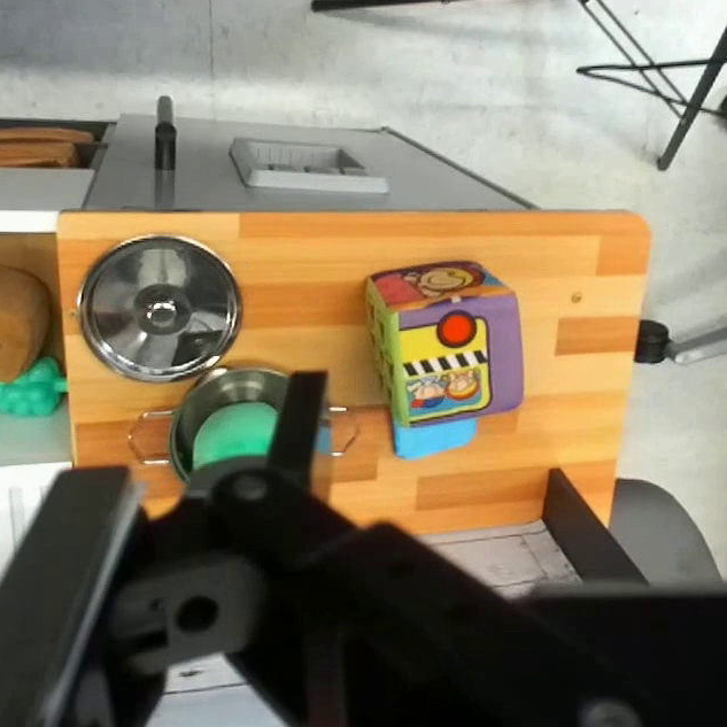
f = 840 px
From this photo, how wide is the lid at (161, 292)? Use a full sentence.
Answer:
The span of the lid at (161, 292) from edge to edge is 9.6cm.
